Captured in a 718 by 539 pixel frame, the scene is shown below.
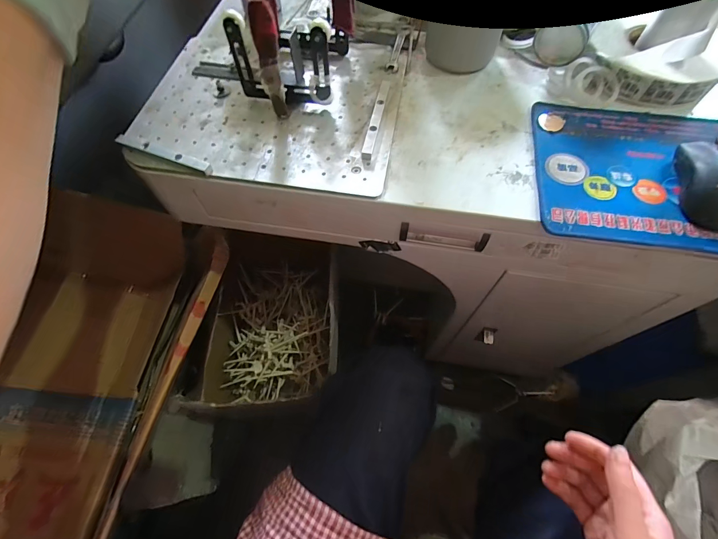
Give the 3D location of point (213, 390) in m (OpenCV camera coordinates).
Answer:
(-0.335, 0.278, 0.795)

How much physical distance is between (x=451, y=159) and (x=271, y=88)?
0.762 feet

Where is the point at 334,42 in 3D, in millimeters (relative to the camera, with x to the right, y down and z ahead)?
(-36, -328, 500)

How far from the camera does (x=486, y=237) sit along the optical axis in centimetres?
42.6

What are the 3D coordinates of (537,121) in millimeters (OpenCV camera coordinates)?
(232, -193, 451)

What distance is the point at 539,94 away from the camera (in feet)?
1.566

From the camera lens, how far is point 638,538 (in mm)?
266

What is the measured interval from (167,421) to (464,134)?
29.03 inches

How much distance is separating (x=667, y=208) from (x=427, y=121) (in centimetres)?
29.2

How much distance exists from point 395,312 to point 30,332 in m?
0.808

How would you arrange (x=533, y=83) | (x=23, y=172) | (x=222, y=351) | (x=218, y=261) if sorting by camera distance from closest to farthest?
(x=23, y=172) → (x=533, y=83) → (x=218, y=261) → (x=222, y=351)

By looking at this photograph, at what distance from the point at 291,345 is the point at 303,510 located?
0.384 meters

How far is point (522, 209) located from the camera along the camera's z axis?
1.275 ft

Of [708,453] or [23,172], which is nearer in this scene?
[23,172]

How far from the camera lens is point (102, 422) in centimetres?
66.0

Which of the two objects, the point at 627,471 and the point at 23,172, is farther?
the point at 627,471

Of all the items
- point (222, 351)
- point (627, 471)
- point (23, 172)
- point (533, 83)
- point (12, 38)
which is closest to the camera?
point (12, 38)

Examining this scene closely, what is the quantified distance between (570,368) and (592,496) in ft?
2.137

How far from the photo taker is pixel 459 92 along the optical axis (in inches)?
19.26

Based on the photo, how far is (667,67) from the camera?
444 mm

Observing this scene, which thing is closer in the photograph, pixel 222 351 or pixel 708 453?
pixel 708 453

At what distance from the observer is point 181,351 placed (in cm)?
55.9

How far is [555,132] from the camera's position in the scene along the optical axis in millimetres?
444
